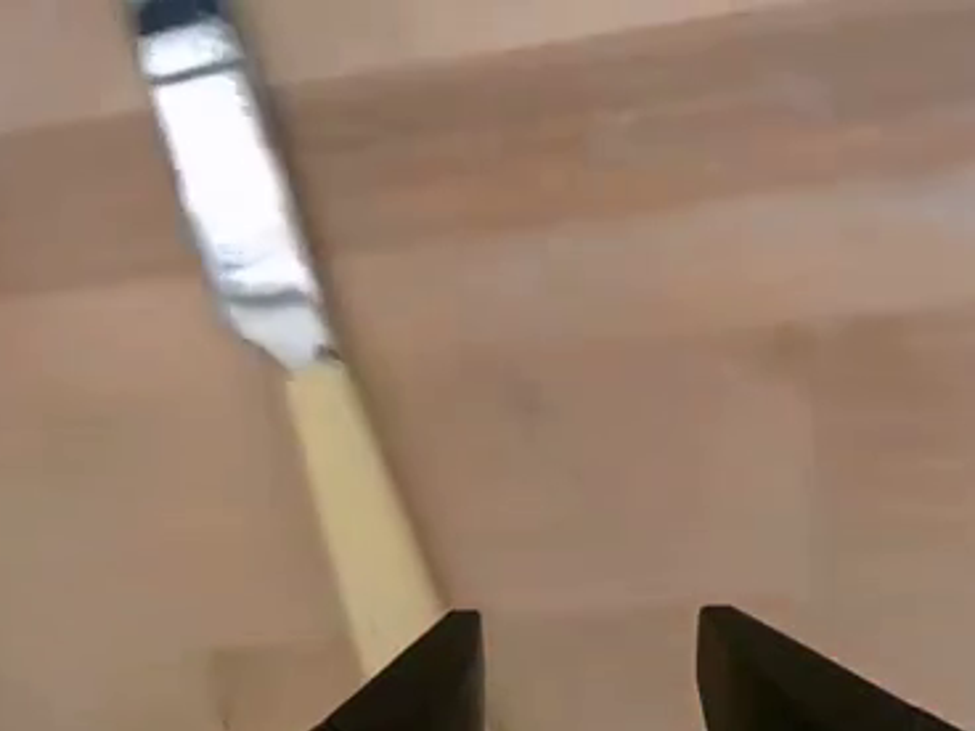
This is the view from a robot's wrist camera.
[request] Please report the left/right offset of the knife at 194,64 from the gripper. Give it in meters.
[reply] left 0.055m
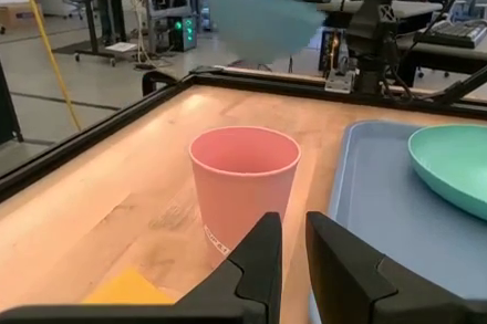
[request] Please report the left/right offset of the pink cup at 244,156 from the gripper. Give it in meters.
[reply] left 0.022m
